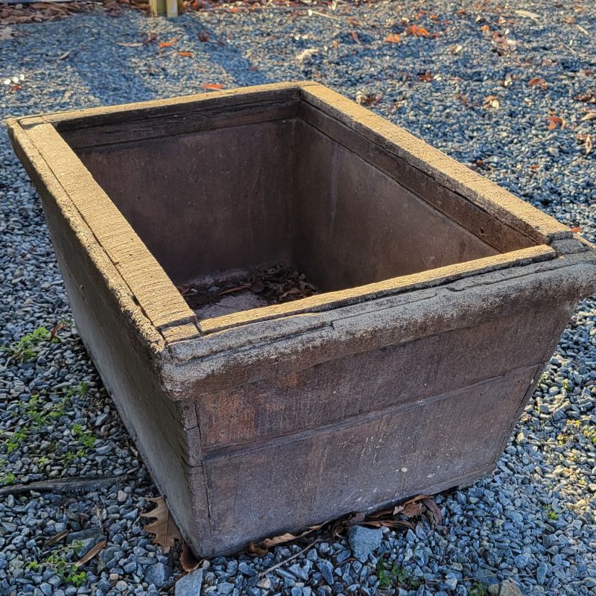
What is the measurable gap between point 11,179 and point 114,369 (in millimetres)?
2643

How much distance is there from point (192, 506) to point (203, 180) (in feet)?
6.01

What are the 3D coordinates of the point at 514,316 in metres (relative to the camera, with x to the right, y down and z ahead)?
(0.66, 0.06, 2.00)

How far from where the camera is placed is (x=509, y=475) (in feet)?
8.70

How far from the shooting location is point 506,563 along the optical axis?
2.30 meters

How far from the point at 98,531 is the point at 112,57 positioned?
17.9 ft

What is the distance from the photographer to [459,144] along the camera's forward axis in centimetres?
534

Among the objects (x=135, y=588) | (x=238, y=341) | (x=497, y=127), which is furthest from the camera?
(x=497, y=127)

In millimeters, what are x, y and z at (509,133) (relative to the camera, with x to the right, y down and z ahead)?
(1771, -1372, 5520)

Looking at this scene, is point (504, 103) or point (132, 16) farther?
point (132, 16)

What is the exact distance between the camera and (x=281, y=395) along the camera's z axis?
5.99 feet

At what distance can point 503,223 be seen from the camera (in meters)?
2.20

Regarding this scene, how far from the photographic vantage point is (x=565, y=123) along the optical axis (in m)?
5.68

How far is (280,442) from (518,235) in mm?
1014

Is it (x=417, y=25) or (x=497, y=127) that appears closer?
(x=497, y=127)

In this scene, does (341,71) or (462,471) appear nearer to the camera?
(462,471)

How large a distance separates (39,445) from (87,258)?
3.54 feet

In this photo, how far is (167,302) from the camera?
5.56 ft

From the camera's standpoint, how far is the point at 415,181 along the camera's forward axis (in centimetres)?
258

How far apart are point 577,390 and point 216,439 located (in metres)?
2.03

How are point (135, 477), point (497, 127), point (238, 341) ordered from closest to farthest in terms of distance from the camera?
1. point (238, 341)
2. point (135, 477)
3. point (497, 127)

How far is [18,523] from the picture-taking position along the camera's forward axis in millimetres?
2357

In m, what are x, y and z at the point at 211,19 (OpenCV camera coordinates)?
(-1.00, -3.20, 7.59)
